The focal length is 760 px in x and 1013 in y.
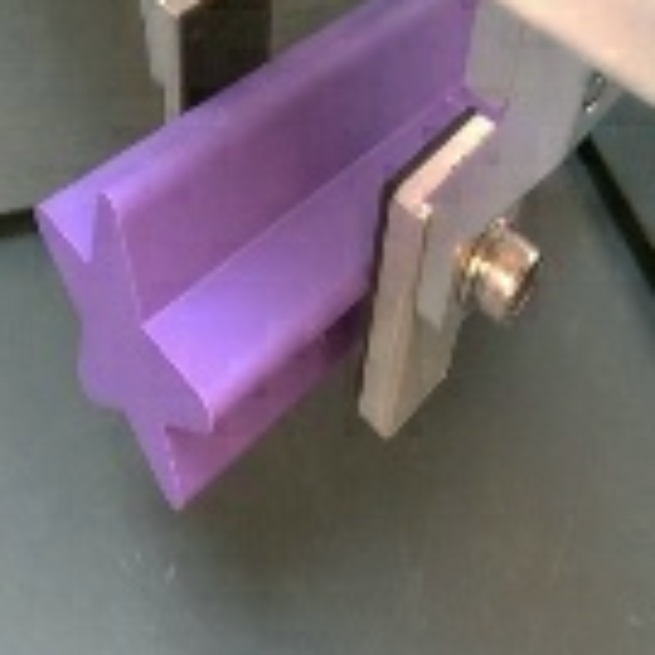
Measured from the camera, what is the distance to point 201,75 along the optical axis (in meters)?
0.145

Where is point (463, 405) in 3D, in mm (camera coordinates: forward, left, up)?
(199, -34, -15)

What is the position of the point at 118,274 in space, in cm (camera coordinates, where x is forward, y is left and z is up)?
(11.7, 3.2, 0.6)

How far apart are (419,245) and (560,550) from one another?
3.74 inches

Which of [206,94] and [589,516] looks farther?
[589,516]

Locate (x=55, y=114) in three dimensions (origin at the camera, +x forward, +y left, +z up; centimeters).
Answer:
(20.5, 7.4, 4.3)

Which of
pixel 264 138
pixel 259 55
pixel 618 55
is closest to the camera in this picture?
pixel 618 55

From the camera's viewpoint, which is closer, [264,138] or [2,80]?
[264,138]

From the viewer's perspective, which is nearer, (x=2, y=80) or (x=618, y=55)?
(x=618, y=55)

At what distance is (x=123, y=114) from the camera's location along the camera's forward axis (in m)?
0.210

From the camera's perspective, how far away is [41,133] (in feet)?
0.671

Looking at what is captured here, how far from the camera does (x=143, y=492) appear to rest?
0.572 feet

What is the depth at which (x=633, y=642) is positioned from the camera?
0.171m

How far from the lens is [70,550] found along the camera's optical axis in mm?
165

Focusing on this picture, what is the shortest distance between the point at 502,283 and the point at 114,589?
10.0 cm

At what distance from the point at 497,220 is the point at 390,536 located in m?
0.082

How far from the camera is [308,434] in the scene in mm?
189

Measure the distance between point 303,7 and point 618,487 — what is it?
0.128 meters

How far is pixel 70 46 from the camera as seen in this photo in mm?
204

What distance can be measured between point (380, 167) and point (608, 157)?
12.5cm

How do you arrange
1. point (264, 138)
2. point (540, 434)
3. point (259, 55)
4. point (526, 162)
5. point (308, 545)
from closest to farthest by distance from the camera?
point (526, 162) → point (264, 138) → point (259, 55) → point (308, 545) → point (540, 434)

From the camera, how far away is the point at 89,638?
0.509ft
